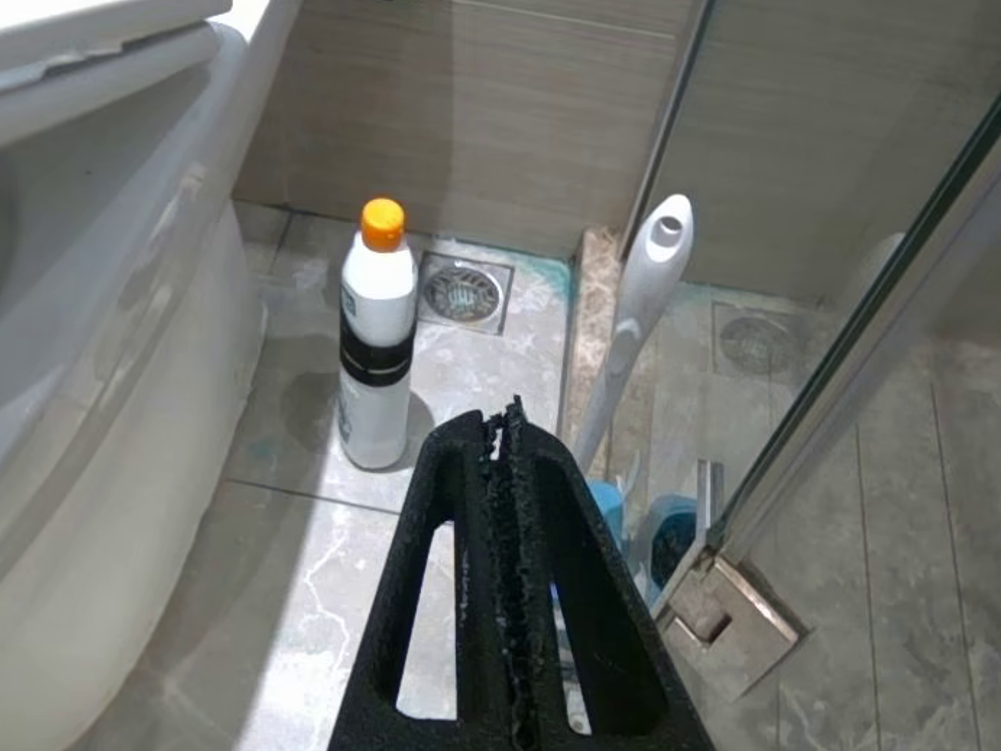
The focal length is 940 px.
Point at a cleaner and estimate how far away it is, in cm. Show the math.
Location: (379, 262)
Edge pixels: (340, 333), (414, 335)
Size in the image = √((414 − 340)² + (335 − 333)²) = 74 px
True size ≈ 5.6 cm
Depth = focal length × true size ÷ size in the image = 940 × 5.6 ÷ 74 = 71.1 cm
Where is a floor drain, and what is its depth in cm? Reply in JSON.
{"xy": [463, 284], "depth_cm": 96.8}
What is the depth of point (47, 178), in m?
0.47
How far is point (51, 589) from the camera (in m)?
0.61
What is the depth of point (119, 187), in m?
0.47
